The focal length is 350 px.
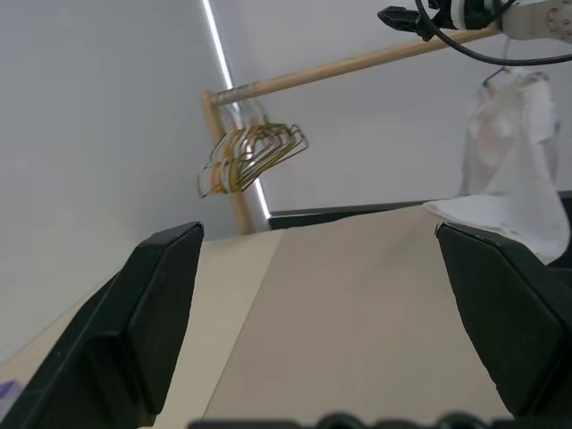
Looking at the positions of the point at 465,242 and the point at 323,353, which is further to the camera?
the point at 323,353

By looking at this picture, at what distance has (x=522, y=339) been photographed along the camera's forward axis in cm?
6.8

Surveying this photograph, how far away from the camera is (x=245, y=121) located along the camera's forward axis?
757mm

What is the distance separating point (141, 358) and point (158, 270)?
0.02 metres

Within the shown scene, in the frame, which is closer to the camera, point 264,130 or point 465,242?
point 465,242

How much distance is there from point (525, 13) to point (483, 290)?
1.446 ft

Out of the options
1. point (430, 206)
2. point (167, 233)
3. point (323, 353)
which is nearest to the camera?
point (167, 233)

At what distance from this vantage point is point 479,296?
0.08m

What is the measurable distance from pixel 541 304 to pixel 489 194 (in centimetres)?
62.4

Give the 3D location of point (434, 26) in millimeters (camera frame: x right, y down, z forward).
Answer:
(197, -249, 454)

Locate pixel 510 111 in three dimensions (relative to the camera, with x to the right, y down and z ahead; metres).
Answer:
(0.332, -0.154, 0.508)

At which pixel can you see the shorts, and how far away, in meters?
[505,171], 0.548 meters

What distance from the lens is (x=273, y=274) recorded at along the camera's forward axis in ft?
1.95

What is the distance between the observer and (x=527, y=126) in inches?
18.96

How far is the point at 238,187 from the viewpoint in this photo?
26.58 inches

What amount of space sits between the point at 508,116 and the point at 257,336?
18.90 inches

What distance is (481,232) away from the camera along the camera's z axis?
0.282 feet

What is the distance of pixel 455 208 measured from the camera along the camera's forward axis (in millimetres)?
632
